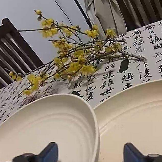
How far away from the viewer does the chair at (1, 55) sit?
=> Around 94.0 centimeters.
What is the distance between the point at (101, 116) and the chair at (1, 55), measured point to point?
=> Around 86.6 centimeters.
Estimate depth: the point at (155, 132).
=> Around 18.1 centimeters.
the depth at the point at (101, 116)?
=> Around 22.1 centimeters.
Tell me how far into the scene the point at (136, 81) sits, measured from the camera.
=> Around 28.1 centimeters.
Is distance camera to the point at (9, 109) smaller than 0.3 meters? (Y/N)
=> N.
